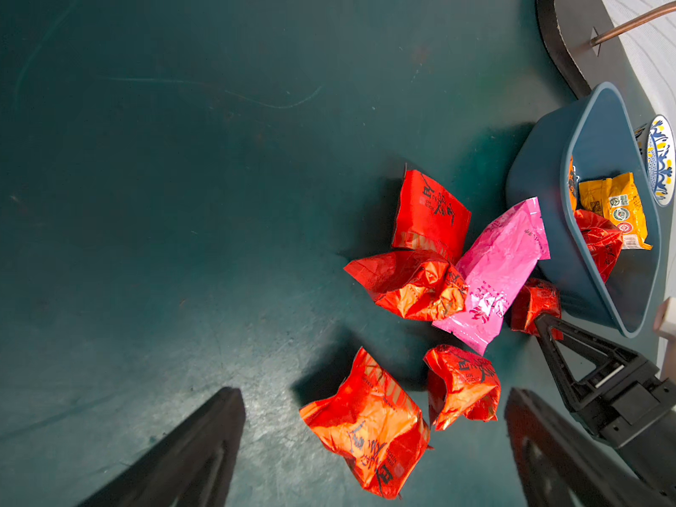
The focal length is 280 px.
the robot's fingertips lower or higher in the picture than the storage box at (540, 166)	lower
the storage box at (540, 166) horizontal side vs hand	right
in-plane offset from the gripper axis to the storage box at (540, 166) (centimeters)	right 14.5, up 3.5
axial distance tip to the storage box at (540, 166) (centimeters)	19.3
